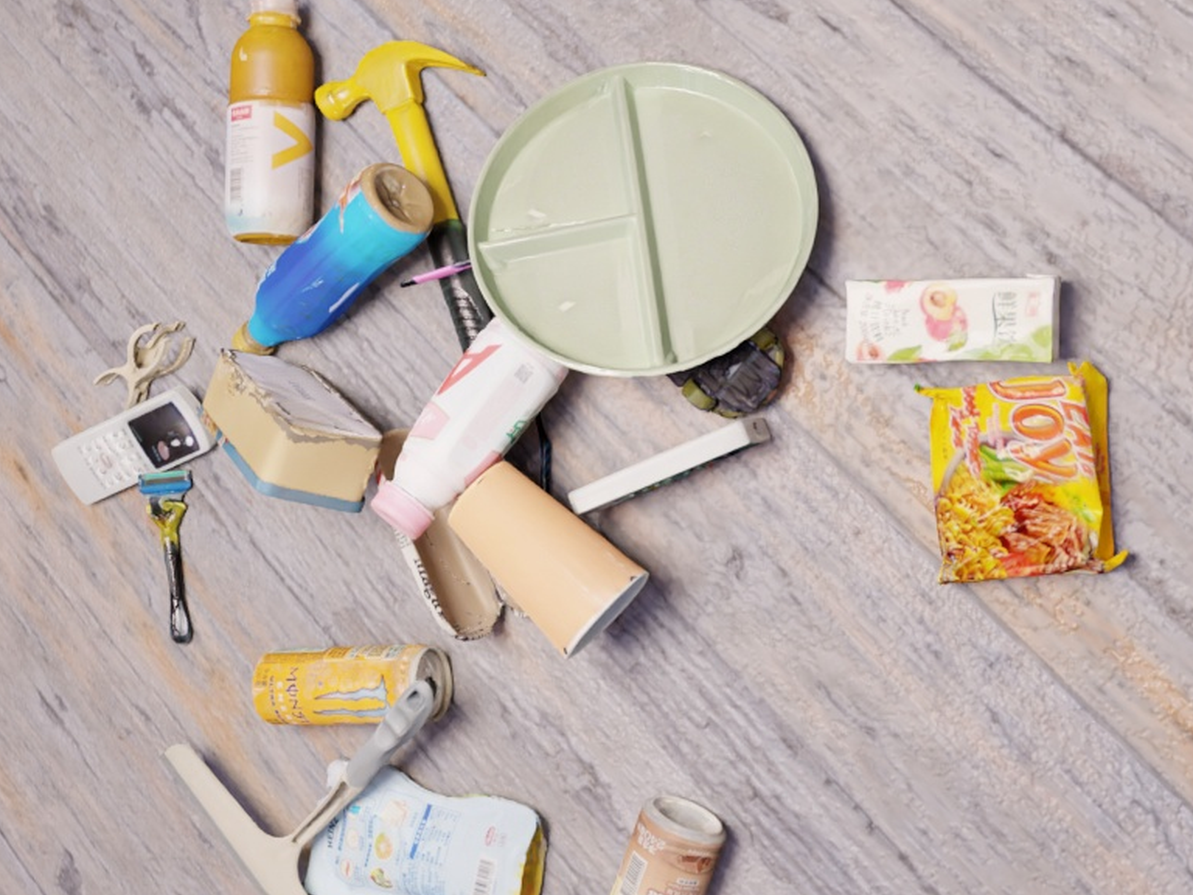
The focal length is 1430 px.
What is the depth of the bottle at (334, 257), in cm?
105.8
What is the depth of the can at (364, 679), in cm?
106.5
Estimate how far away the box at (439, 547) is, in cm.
101.0
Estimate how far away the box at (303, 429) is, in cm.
103.3
